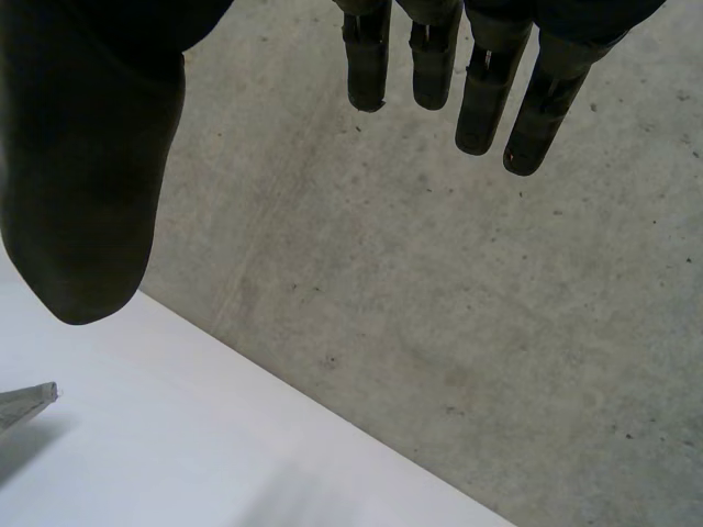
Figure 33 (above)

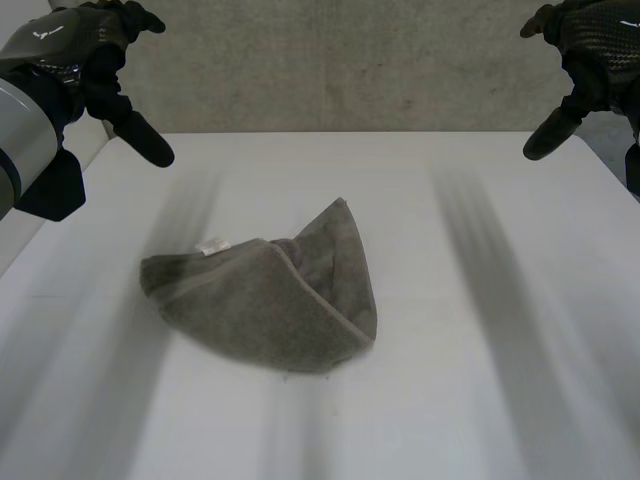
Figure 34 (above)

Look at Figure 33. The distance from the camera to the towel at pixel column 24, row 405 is 353 mm.
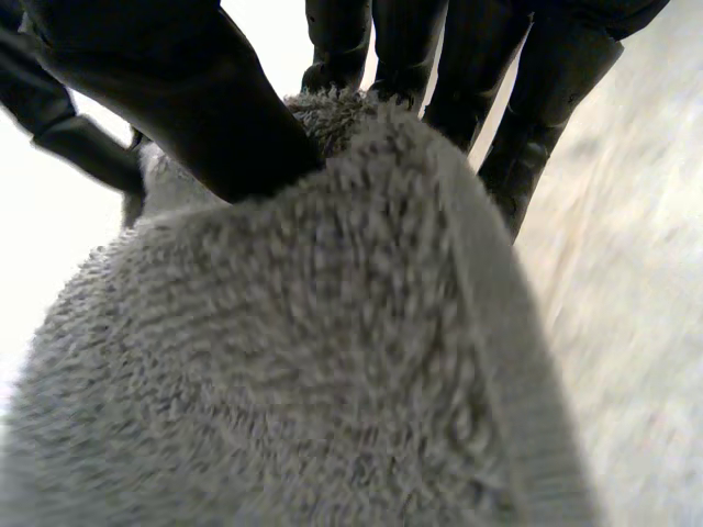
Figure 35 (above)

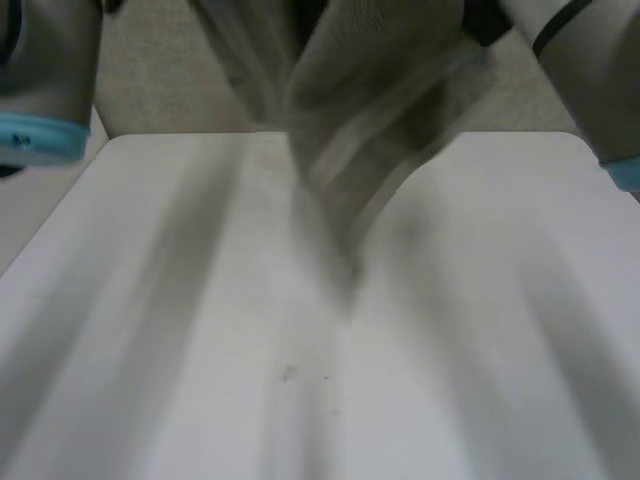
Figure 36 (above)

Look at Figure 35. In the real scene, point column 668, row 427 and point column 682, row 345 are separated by 105 mm, point to point.
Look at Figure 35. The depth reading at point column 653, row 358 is 535 mm.
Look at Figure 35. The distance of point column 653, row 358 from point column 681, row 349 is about 32 mm.
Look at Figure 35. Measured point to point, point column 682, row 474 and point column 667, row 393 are 88 mm apart.
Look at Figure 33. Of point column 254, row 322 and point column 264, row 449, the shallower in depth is point column 264, row 449.
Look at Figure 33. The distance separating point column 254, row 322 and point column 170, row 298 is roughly 164 mm.
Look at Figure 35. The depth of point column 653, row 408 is 502 mm.
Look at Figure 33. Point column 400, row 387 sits 682 mm from the camera.
